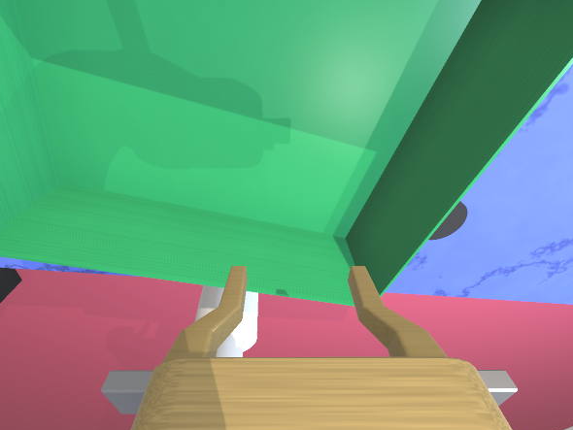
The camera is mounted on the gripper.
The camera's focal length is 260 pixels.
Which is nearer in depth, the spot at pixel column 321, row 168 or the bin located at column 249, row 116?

The bin located at column 249, row 116

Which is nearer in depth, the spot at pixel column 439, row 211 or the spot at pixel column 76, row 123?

The spot at pixel column 439, row 211

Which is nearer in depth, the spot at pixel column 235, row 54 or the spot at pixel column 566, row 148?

The spot at pixel column 235, row 54

